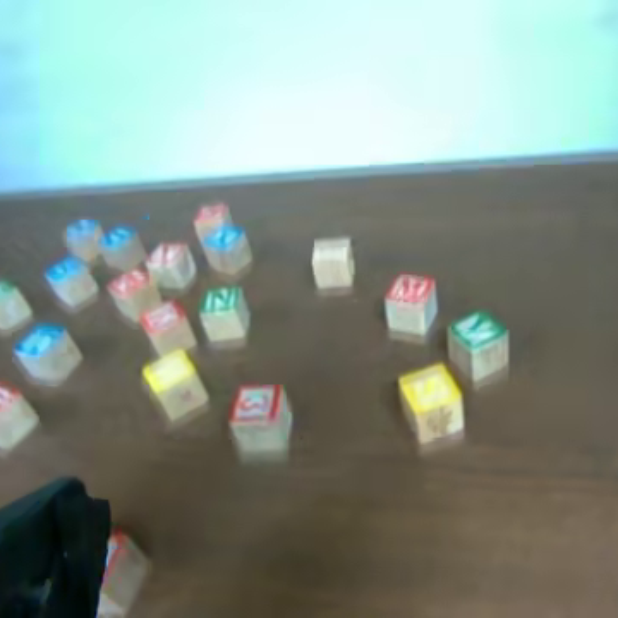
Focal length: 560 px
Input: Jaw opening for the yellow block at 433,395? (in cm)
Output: 3.5
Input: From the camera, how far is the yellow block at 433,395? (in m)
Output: 0.337
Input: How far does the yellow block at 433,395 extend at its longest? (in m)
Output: 0.051
